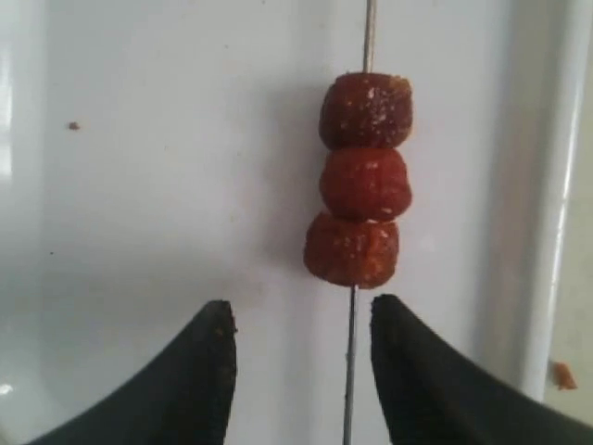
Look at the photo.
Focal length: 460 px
[request] In the camera image, the crumb at pixel column 562, row 377 is present on which side of the metal skewer at pixel column 346, row 410: right or left? Answer in JSON.
[reply] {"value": "right"}
[request] Gust hitting the crumb at pixel column 562, row 377 on its outward-facing side: would it move left or right in the photo? Answer in JSON.
[reply] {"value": "left"}
